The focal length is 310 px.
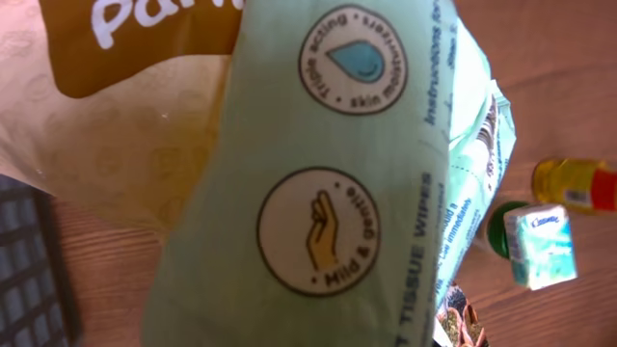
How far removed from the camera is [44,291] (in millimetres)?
308

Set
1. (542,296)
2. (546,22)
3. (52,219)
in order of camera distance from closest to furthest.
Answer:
(52,219)
(546,22)
(542,296)

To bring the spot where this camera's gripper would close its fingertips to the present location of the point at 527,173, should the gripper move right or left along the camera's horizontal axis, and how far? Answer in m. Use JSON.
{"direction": "right", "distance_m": 0.290}

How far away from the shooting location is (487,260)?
1.360 feet

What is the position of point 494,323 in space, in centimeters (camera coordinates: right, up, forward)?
(25.2, -20.3, 42.3)

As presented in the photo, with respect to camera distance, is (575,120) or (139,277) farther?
(575,120)

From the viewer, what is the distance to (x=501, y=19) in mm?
391

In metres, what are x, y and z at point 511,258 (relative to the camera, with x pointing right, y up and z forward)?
(0.202, -0.084, 0.310)

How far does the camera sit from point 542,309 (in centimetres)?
42.9

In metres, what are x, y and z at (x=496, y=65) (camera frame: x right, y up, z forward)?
(0.237, 0.139, 0.395)

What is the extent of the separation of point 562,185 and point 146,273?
0.503 metres

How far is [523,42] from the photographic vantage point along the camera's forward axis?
1.300 ft

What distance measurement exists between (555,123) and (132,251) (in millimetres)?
557

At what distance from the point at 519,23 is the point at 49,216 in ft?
1.998

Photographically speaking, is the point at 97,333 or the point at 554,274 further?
the point at 97,333

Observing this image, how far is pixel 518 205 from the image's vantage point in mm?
328

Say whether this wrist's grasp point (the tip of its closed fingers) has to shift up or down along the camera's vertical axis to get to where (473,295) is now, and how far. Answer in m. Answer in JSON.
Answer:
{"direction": "down", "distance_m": 0.129}

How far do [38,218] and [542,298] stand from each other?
2.053ft

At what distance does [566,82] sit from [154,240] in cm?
55.6

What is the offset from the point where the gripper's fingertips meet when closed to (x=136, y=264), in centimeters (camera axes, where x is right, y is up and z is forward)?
(-20.2, -7.2, 26.9)

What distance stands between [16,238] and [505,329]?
57.7cm

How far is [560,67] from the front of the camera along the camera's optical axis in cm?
40.4

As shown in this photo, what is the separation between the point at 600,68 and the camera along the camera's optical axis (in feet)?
1.346

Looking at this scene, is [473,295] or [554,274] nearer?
[554,274]

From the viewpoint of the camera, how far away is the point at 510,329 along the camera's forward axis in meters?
0.426

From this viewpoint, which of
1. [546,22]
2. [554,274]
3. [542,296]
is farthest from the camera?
[542,296]

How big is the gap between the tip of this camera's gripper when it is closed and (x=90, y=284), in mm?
379
